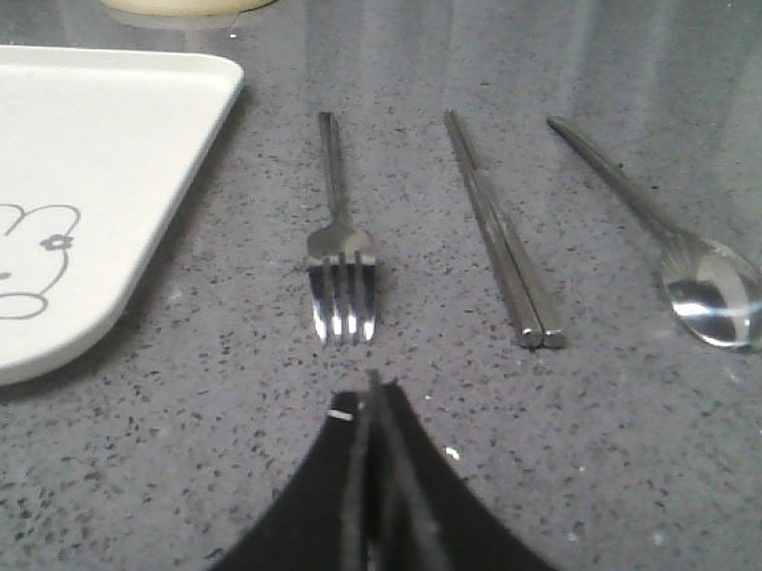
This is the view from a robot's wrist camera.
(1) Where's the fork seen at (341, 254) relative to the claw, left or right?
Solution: Left.
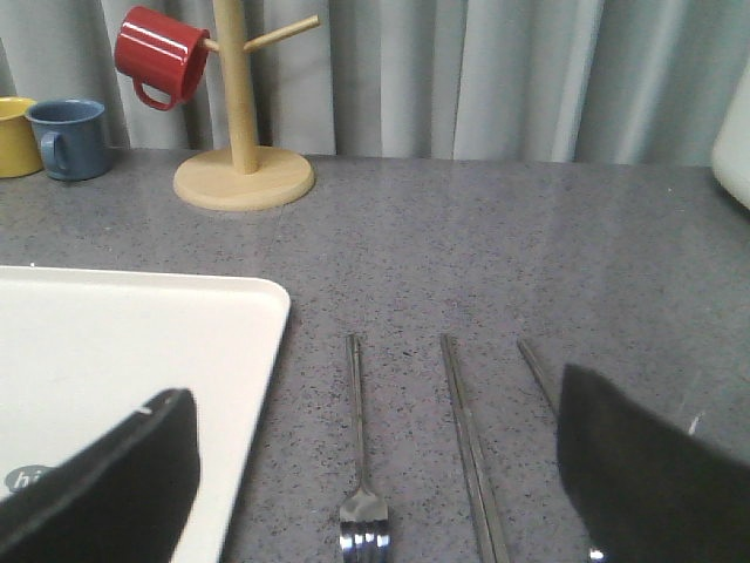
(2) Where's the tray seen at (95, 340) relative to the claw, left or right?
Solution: Left.
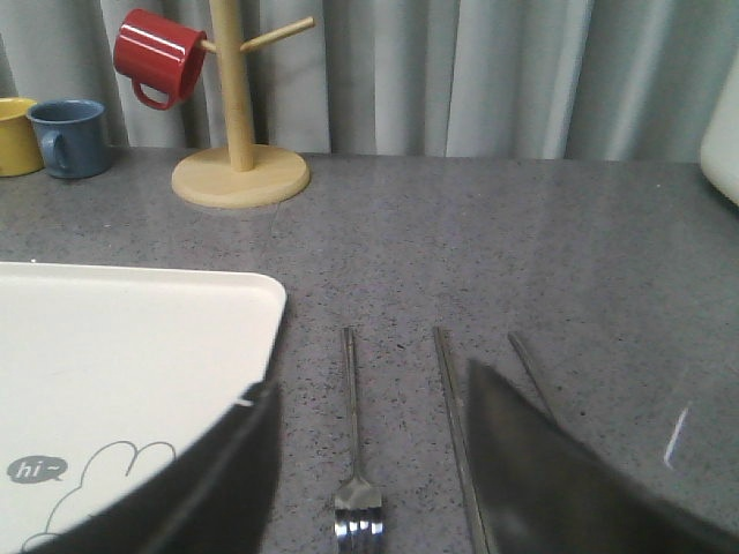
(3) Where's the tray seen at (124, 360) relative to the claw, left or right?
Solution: Left.
